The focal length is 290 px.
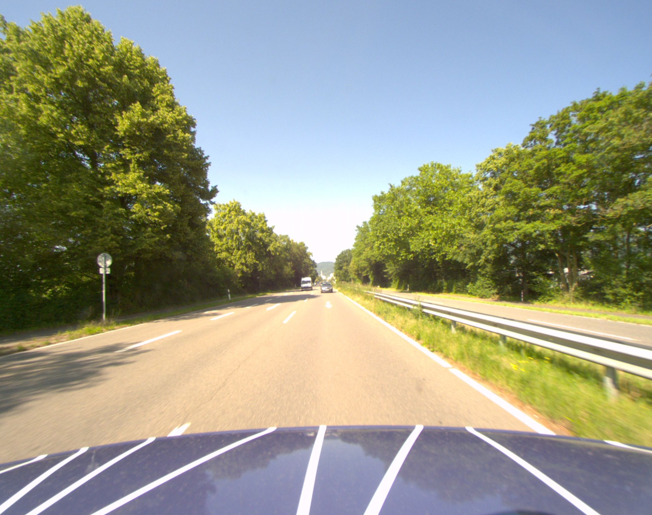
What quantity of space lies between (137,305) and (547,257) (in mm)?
34978

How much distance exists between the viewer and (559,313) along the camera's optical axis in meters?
16.9

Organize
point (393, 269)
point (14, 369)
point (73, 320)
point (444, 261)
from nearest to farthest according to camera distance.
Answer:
point (14, 369), point (73, 320), point (444, 261), point (393, 269)

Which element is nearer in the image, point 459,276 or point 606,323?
point 606,323

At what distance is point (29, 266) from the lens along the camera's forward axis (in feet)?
38.9

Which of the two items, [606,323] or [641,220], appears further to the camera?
[641,220]

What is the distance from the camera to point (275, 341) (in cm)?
793

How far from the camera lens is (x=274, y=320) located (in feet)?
41.5

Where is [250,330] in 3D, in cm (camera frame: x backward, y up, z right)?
(-1007, -266, -275)

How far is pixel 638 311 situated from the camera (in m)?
15.3

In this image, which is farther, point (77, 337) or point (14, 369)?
point (77, 337)

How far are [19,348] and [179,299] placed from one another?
1683cm

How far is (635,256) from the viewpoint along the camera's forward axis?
15.6m

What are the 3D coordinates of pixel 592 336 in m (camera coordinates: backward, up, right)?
(-9.03, -2.53, 8.54)

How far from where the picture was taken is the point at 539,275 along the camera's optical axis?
26.3 m

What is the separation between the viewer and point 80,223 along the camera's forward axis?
43.7 ft

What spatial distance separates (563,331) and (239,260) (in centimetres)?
3788

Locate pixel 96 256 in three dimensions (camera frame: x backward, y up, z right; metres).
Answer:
(-14.08, 0.01, -11.35)

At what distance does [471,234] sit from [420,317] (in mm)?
25469

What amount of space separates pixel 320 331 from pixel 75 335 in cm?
896

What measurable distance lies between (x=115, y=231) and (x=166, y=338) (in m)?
8.49

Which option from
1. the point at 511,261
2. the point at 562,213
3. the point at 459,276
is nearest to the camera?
the point at 562,213

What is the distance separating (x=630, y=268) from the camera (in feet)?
49.5
